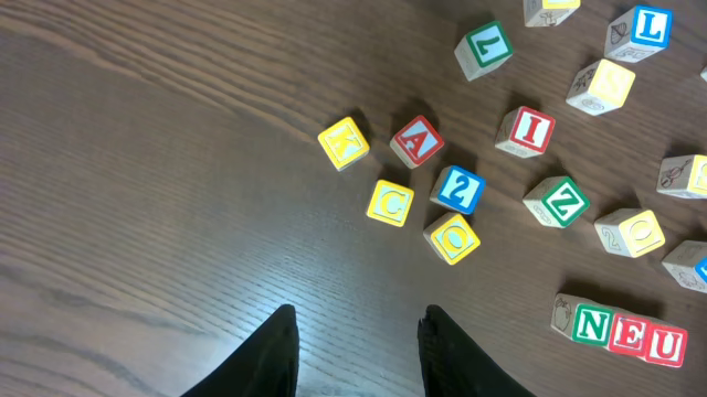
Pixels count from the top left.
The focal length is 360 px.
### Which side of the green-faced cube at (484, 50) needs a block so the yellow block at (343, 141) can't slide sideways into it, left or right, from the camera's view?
Left.

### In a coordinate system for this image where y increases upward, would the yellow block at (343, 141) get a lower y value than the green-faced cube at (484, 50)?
Yes.

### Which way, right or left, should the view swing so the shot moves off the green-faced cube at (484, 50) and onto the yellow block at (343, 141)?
Left.

